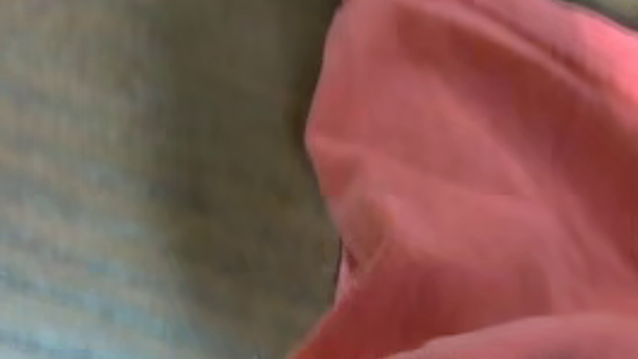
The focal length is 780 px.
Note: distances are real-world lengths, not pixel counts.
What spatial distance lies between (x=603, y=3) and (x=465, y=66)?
5.0 cm

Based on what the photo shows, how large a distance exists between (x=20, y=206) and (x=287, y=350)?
67 millimetres

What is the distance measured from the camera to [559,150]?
0.197 meters

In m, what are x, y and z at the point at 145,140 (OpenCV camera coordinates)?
(-0.038, -0.009, 0.188)

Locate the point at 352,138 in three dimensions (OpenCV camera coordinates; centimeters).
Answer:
(0.8, -0.9, 18.2)

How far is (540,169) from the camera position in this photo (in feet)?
0.639

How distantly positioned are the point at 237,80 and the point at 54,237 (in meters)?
0.053

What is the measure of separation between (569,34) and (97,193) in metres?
0.122

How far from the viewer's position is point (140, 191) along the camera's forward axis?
0.188m

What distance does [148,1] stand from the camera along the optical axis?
0.189 metres

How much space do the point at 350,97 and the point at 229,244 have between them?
0.146 ft

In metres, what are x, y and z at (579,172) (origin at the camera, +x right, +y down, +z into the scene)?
(0.069, -0.002, 0.198)

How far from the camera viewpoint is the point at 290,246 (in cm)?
19.3

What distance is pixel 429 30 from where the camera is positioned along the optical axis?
0.191 m

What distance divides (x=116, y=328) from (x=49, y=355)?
14mm

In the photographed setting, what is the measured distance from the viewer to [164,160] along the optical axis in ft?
0.620

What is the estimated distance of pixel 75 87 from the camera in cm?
18.6

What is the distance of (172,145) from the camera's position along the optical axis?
0.621 ft
